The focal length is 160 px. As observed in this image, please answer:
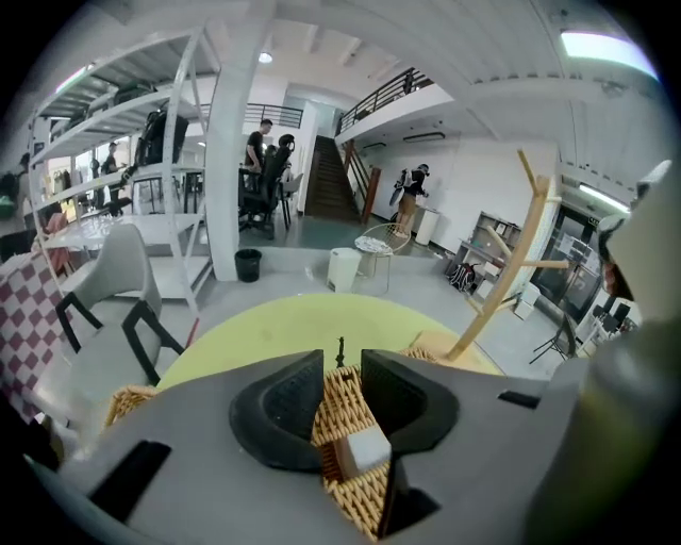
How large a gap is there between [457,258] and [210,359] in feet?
10.441

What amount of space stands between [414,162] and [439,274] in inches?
116.84

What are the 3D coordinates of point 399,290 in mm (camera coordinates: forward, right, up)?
(1927, 718, -229)

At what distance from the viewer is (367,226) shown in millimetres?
3335

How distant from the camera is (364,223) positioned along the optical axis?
3.547m

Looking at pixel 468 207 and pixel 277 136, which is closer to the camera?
pixel 468 207

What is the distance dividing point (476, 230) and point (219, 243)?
3627 mm

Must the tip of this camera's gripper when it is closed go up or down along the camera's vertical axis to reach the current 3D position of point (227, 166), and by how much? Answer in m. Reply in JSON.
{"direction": "up", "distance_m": 0.849}

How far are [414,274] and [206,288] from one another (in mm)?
2672

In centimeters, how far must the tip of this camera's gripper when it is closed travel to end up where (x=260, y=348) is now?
20.7

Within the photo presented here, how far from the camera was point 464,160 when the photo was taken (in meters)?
2.347

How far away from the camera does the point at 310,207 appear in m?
3.219

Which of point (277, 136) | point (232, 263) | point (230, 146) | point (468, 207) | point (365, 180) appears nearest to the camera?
point (230, 146)

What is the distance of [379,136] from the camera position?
3.767m

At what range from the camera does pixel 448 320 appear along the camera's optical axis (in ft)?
5.148

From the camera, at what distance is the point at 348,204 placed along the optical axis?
12.228ft

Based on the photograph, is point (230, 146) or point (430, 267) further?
point (430, 267)

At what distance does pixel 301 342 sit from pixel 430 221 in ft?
11.159

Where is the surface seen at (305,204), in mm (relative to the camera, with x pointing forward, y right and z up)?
(3138, -744, 1386)

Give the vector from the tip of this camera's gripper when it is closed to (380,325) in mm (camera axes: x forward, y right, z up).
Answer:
(231, 77, -65)

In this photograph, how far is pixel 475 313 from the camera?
1.770m

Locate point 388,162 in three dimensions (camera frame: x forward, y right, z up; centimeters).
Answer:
(426.7, 144.0, 336.2)

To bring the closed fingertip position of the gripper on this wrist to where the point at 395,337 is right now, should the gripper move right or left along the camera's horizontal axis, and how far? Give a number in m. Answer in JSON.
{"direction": "right", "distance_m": 0.104}

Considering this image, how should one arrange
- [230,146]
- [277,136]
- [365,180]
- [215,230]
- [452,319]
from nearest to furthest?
[230,146] < [215,230] < [452,319] < [365,180] < [277,136]

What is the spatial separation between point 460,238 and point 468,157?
1759 mm

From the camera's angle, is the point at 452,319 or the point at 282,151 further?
the point at 452,319

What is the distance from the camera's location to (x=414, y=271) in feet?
7.896
